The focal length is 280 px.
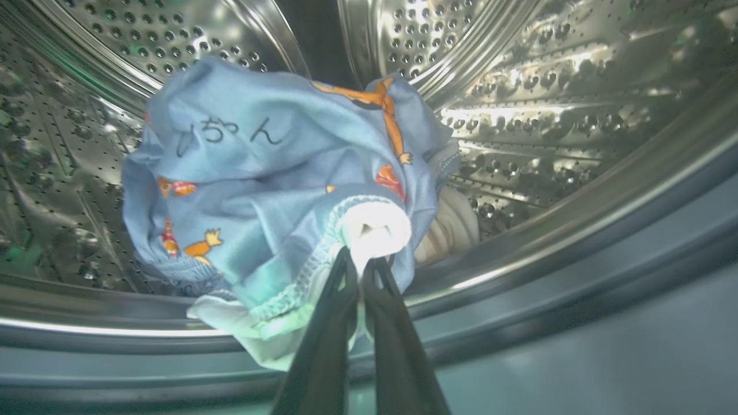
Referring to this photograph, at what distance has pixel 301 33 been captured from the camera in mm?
271

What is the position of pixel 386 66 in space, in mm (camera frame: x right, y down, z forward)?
(21, -142, 300)

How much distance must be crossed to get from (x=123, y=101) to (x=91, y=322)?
0.232m

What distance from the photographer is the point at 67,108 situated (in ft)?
0.722

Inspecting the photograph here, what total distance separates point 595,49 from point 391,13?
0.570 ft

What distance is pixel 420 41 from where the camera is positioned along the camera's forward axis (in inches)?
11.11

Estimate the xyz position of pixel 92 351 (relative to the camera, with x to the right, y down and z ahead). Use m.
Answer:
(-0.120, 0.067, 0.116)

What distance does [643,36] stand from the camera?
16.3 centimetres

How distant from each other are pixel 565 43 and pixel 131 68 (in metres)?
0.376

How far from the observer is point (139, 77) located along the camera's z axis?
0.861ft

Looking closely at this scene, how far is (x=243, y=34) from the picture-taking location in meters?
0.262

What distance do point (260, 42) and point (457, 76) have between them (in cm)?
19.9

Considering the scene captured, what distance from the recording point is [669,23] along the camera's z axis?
150 mm

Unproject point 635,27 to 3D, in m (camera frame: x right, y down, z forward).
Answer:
(0.169, -0.109, 0.167)

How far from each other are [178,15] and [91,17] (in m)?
0.069

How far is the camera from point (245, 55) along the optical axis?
0.273 m

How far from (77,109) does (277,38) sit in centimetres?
18.2

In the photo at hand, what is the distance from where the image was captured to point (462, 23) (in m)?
0.267
